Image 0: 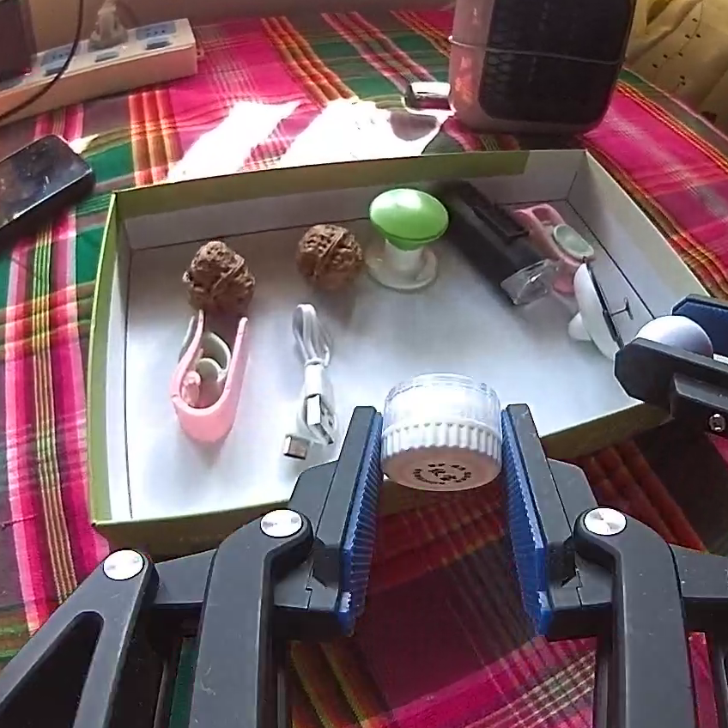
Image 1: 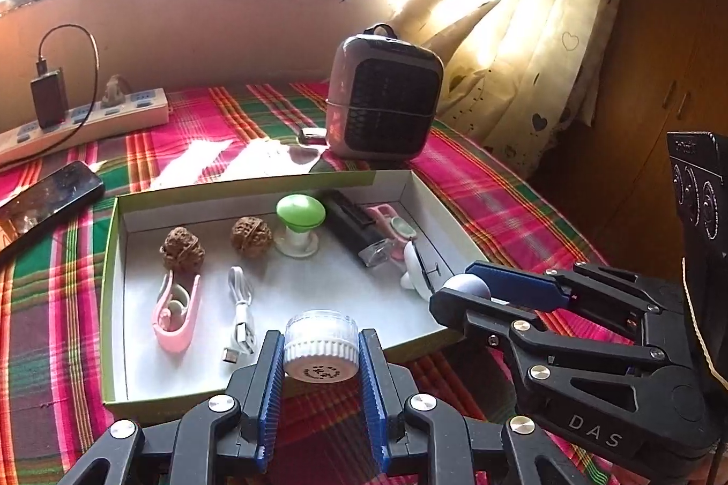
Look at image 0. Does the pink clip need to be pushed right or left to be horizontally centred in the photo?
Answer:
right
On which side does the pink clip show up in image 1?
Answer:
left
